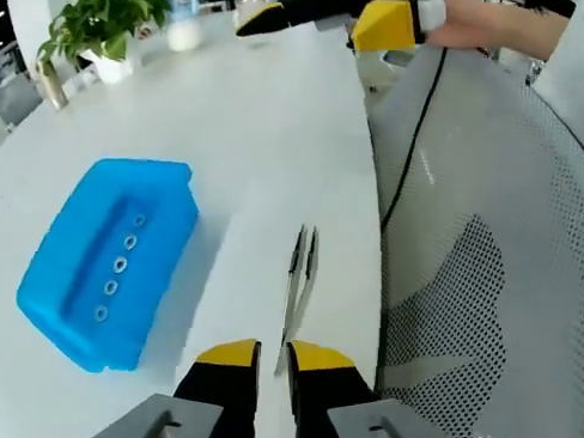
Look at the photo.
estimated depth of the smooth white table near (x=262, y=122) = 31 cm
estimated depth of pixel (x=427, y=120) = 23 cm
line length the smooth white table near (x=262, y=122) to pixel (x=245, y=164) = 8 cm
pixel (x=245, y=164) z-depth = 26 cm
pixel (x=285, y=429) vs pixel (x=114, y=143) farther = pixel (x=114, y=143)
